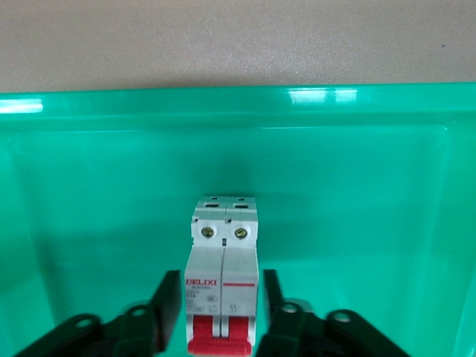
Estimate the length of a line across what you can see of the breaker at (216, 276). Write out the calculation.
Real size ~ 3.5 cm
Endpoints: (184, 276), (258, 276)
Apparent size = 258 - 184 = 74 px
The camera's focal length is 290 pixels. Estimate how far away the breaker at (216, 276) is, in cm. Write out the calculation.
Depth = focal length * real size / apparent size = 290 * 3.5 / 74 = 13.7 cm
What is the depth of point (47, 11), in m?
0.160
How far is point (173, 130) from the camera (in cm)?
17.8
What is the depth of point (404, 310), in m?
0.215
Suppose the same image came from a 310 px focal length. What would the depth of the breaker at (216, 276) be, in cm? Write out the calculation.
Depth = focal length * real size / apparent size = 310 * 3.5 / 74 = 14.7 cm
